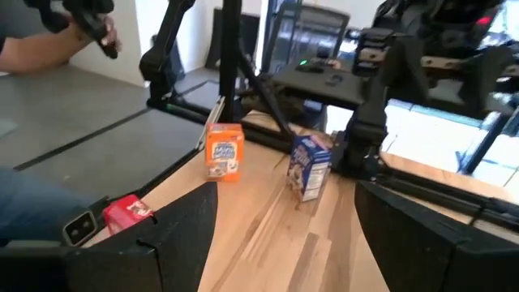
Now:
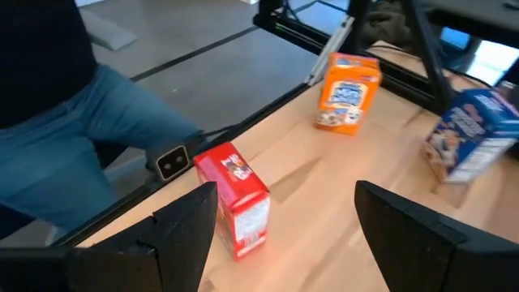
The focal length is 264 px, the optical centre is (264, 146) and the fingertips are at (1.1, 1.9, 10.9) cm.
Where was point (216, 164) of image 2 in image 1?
[123, 210]
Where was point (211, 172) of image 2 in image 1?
[119, 216]
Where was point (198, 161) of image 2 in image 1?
[107, 212]
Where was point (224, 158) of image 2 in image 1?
[129, 205]
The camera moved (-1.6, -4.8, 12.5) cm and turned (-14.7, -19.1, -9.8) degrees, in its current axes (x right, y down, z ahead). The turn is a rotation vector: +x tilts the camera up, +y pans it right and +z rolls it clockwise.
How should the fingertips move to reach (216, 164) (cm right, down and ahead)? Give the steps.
Match in image 1: (123, 210)
Lens distortion: small
With the camera's turn undone = (123, 210) rotated by (14.7, 19.1, 9.8) degrees = (222, 123)
Shift in y = 123 - 164 = -41 px
Pixels from centre = 123 - 146 = -23 px
Depth = (focal length * move down - pixels from centre * move ahead) / shift = (264 * (-4.8) - (-23) * 12.5) / (-41) = (-1267.2 - (-287.5)) / (-41) = -979.7 / (-41) = 23.9 cm
Right of the camera = (x - centre x) * depth / focal length = (216 - 264) * 23.9 / 264 = -4.3 cm
Down from the camera = (y - centre y) * depth / focal length = (164 - 146) * 23.9 / 264 = 1.6 cm
Offset = (right, down, depth) - fingertips = (-4.3, 1.6, 23.9) - (1.1, 1.9, 10.9) = (-5.4, -0.3, 13.0) cm
Between the fingers? no
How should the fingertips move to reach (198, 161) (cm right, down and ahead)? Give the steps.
Match in image 1: (107, 212)
Lens distortion: small
With the camera's turn undone = (107, 212) rotated by (14.7, 19.1, 9.8) degrees = (209, 122)
Shift in y = 122 - 161 = -39 px
Pixels from centre = 122 - 146 = -24 px
Depth = (focal length * move down - pixels from centre * move ahead) / shift = (264 * (-4.8) - (-24) * 12.5) / (-39) = (-1267.2 - (-300)) / (-39) = -967.2 / (-39) = 24.8 cm
Right of the camera = (x - centre x) * depth / focal length = (198 - 264) * 24.8 / 264 = -6.2 cm
Down from the camera = (y - centre y) * depth / focal length = (161 - 146) * 24.8 / 264 = 1.4 cm
Offset = (right, down, depth) - fingertips = (-6.2, 1.4, 24.8) - (1.1, 1.9, 10.9) = (-7.3, -0.5, 13.9) cm
Between the fingers? no
